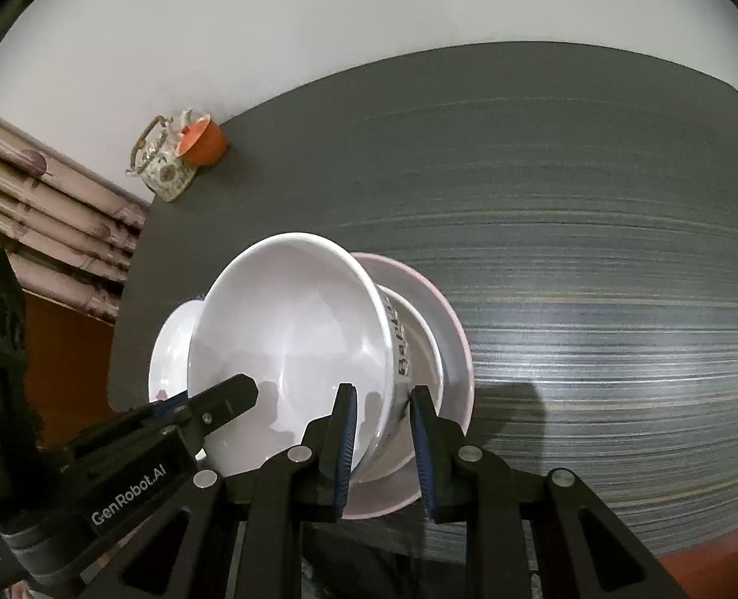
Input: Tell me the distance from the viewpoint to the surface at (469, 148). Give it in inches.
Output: 10
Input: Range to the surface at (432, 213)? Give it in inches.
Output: 10
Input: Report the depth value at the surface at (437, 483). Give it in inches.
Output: 3
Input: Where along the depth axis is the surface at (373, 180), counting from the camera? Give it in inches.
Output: 11
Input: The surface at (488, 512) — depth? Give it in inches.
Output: 2
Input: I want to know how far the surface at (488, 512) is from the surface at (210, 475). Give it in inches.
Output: 3
